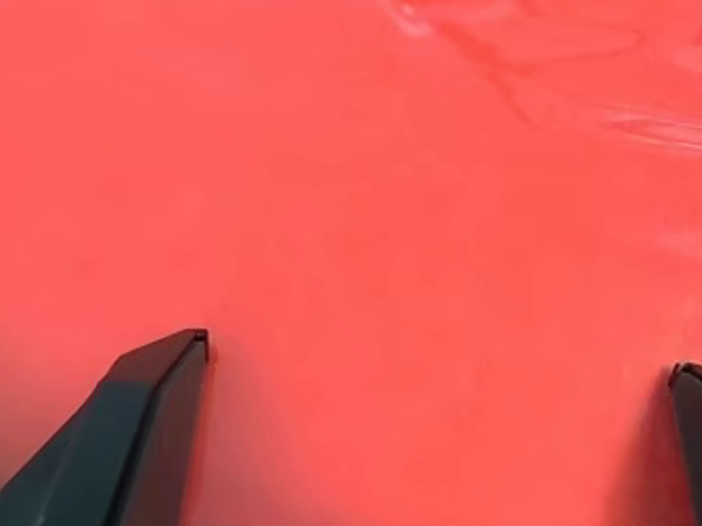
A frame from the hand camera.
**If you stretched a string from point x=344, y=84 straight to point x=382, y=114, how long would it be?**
1.0 cm

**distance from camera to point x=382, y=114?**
16.0 cm

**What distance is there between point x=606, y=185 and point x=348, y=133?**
4.9 cm

